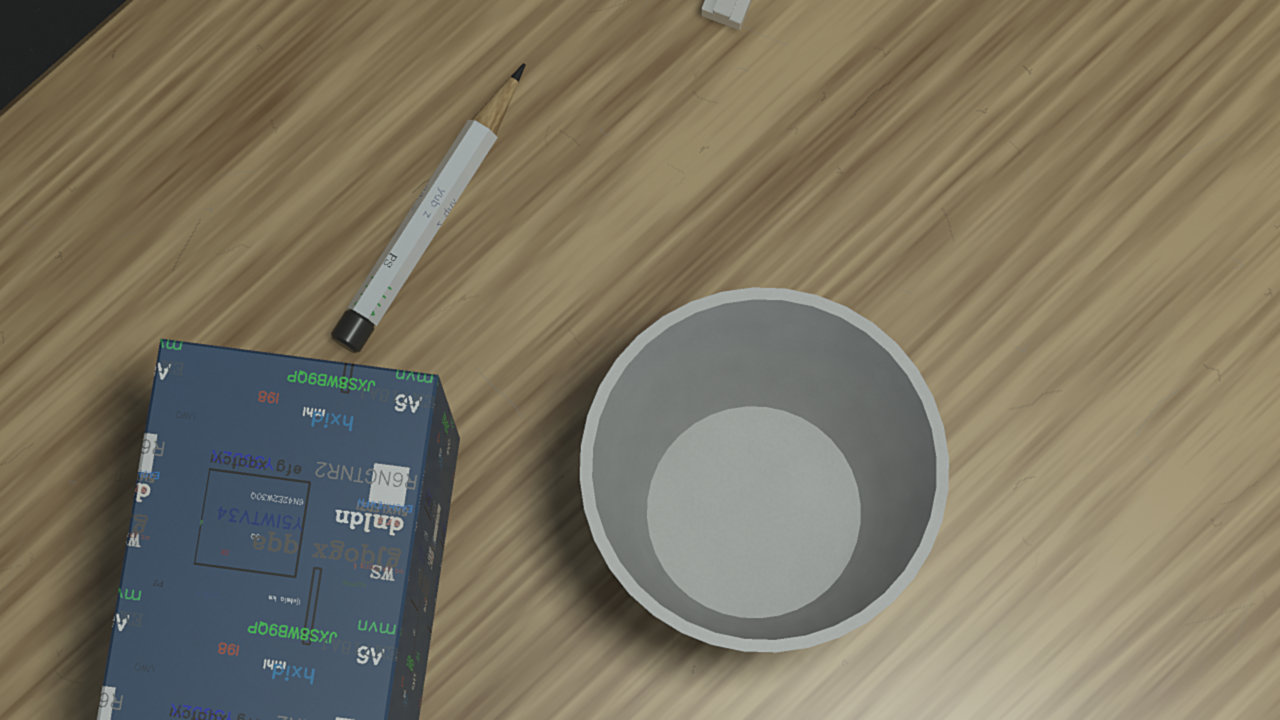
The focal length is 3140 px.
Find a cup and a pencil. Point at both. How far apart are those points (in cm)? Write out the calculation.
Cup: pixel (764, 469), depth ≈ 84.4 cm
Pencil: pixel (423, 220), depth ≈ 85.2 cm
Offset in the image plane ≈ 11.4 cm
Depth offset = 85.2 − 84.4 = 0.8 cm
Total distance = √(offset in the image plane² + depth offset²) = √(11.4² + 0.8²) = 11.4 cm
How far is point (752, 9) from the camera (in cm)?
87.3
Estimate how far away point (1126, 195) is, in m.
0.862
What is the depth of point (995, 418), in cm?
85.0
